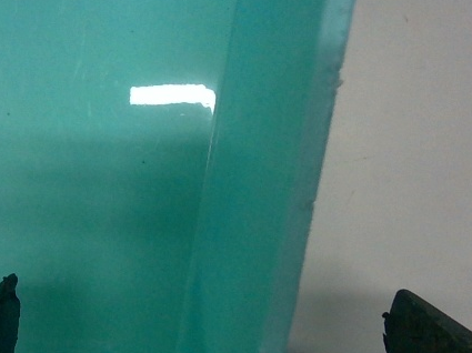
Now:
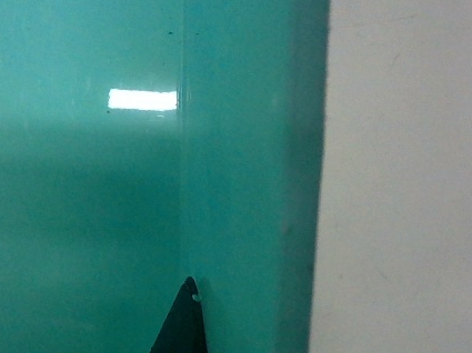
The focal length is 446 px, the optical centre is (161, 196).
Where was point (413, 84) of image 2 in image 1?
[366, 225]
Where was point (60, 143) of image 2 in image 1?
[58, 275]
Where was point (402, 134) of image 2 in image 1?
[357, 269]
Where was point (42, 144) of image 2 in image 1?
[44, 275]
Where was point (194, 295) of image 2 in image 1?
on the gripper
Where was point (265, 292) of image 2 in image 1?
on the gripper
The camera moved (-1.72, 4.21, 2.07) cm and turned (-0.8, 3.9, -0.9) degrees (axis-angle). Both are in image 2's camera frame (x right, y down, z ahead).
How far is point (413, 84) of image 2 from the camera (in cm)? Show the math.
In image 1: (366, 225)
Lens distortion: small
Corrected for the turn = (366, 225) rotated by (0.8, -3.9, 0.9) degrees = (330, 221)
Parallax in y = 221 - 84 = 137 px
Pixels from centre = 221 - 196 = 25 px
Depth = (focal length × move down - pixels from centre × move ahead) / parallax = (446 × 4.21 - 25 × 2.07) / 137 = (1877.66 - 51.75) / 137 = 1825.91 / 137 = 13.3 cm
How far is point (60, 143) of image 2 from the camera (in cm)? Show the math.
In image 1: (58, 275)
Lens distortion: small
Corrected for the turn = (58, 275) rotated by (0.8, -3.9, 0.9) degrees = (25, 268)
Parallax in y = 268 - 143 = 125 px
Pixels from centre = 268 - 196 = 72 px
Depth = (focal length × move down - pixels from centre × move ahead) / parallax = (446 × 4.21 - 72 × 2.07) / 125 = (1877.66 - 149.04) / 125 = 1728.62 / 125 = 13.8 cm
